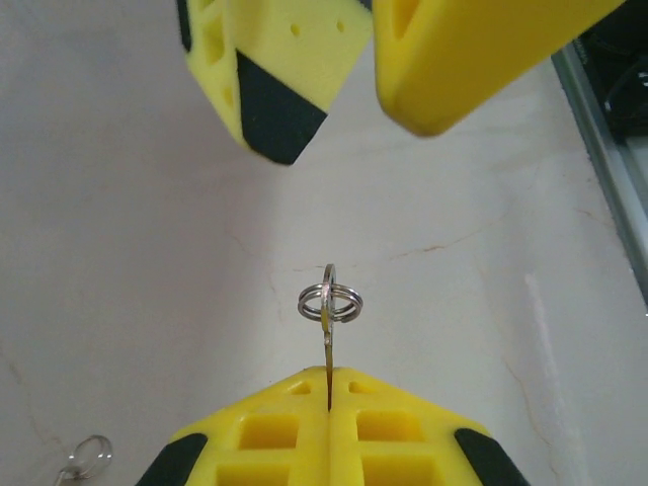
Depth estimate for pixel [309, 39], please. Give it in mm. No need to be exact. Answer in JSON. -> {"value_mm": 104}
what depth is pixel [235, 232] at
Give it in mm. No need to be exact. Answer in JSON. -> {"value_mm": 292}
For pixel [81, 332] and pixel [164, 80], which is farther from the camera? Answer in JSON. -> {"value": "pixel [164, 80]"}
